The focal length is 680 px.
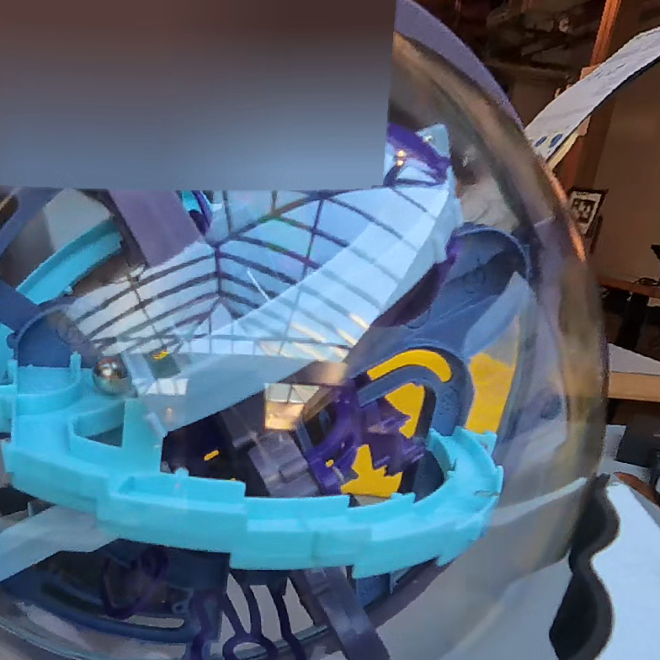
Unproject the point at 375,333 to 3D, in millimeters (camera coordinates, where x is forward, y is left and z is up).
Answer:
(107, -6, -2)

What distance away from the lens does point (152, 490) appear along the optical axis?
0.09m

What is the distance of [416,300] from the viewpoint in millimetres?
111

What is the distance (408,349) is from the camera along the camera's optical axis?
0.11 metres

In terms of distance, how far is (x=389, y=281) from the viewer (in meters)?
0.11

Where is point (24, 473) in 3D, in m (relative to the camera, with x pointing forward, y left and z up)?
(0.092, 0.044, -0.020)

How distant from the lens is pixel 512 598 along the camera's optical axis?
0.386ft

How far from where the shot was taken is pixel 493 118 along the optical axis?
0.415ft

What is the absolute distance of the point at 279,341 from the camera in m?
0.10

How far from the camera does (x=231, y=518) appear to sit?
90 mm

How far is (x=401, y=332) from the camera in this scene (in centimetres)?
11.0
